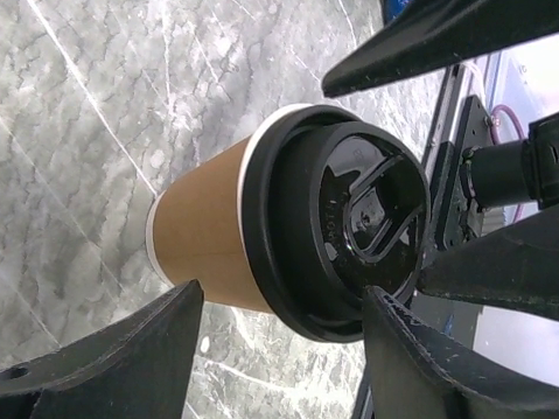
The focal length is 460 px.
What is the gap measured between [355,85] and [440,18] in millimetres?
29

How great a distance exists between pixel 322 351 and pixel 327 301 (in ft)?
0.53

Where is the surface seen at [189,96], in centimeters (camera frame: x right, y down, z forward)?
(-4.8, -6.1, 25.4)

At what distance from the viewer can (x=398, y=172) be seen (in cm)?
17.7

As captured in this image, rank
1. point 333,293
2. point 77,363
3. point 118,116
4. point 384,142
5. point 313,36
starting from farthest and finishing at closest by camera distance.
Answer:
point 313,36
point 118,116
point 384,142
point 333,293
point 77,363

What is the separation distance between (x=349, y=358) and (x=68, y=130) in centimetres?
22.6

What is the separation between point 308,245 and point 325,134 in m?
0.04

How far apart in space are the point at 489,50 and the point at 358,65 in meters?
0.04

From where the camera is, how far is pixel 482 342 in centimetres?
45.4

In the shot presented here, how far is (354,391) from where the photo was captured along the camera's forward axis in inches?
12.33

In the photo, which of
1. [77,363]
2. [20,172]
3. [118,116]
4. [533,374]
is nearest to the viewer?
[77,363]

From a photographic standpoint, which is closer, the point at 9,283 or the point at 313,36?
the point at 9,283

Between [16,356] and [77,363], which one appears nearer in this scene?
[77,363]

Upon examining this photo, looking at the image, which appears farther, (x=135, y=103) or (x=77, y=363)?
(x=135, y=103)

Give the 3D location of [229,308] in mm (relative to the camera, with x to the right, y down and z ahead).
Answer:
(-27, 55, 251)

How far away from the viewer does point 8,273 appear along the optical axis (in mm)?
182

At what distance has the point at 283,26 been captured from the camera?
0.31 m

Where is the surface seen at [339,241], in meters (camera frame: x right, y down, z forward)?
(0.020, 0.010, 0.149)

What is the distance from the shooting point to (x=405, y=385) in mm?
87

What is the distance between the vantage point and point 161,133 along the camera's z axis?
238mm

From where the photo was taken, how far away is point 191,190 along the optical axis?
0.611ft

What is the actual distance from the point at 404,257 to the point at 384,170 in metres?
0.03

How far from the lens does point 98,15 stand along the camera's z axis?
22.5 centimetres
